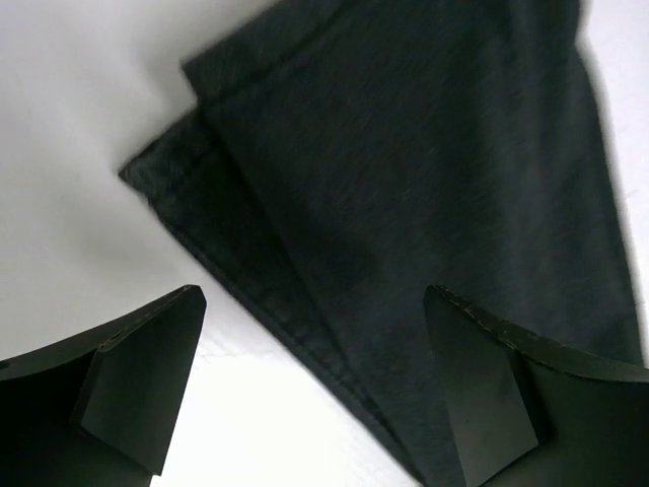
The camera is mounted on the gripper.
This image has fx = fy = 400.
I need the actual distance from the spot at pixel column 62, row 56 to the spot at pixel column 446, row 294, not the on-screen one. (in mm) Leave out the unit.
154
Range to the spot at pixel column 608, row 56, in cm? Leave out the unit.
20.2
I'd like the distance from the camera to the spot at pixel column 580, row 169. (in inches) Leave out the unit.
8.4
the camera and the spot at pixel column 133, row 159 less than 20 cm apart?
Yes
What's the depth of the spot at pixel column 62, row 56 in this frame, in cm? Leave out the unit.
13.6
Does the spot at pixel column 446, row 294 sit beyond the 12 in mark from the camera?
No
